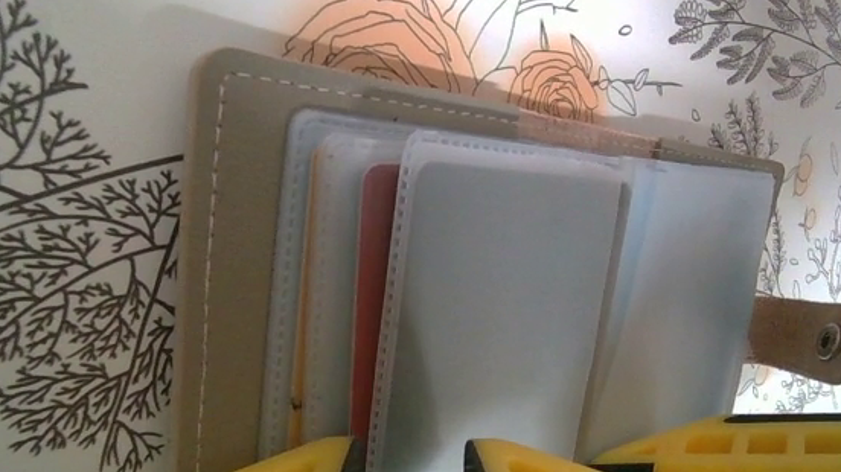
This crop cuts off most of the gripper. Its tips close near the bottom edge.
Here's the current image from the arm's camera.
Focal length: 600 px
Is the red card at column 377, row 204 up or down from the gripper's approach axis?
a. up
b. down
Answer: a
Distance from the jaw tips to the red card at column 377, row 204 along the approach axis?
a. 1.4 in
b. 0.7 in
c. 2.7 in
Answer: b
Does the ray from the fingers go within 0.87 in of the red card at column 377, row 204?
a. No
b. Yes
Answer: a
